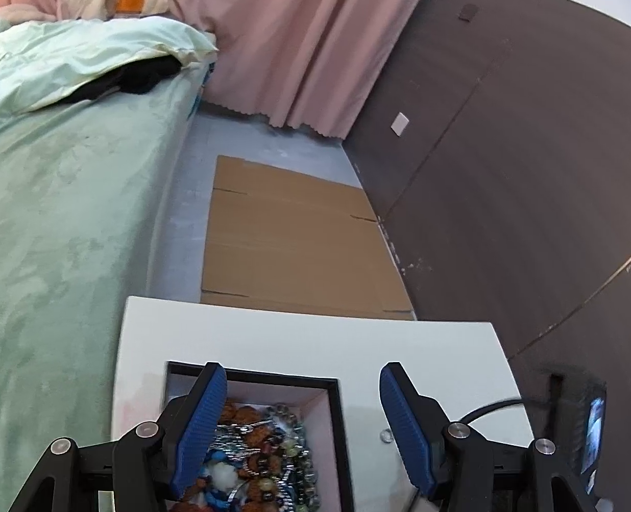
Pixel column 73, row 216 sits 0.240 meters from the camera.
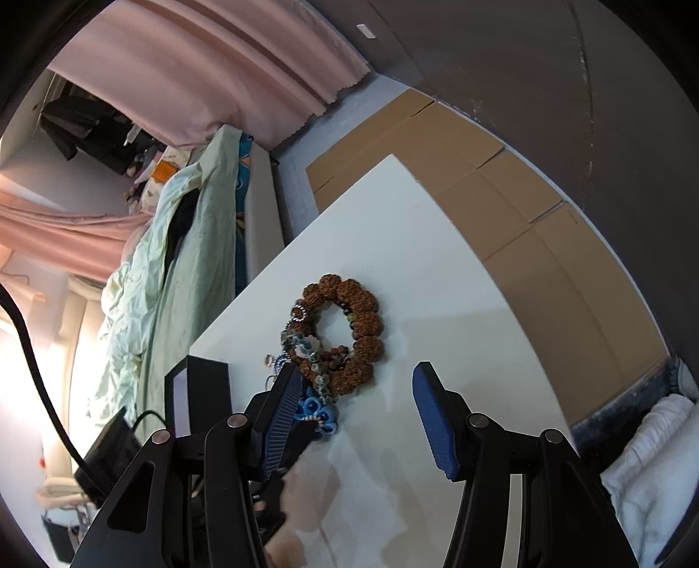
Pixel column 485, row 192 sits 0.612 meters from the camera.
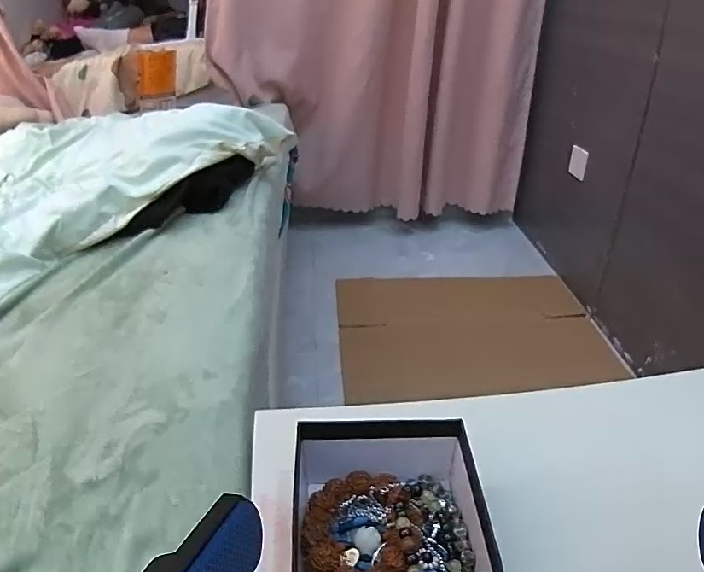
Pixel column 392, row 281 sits 1.470 meters from the camera.
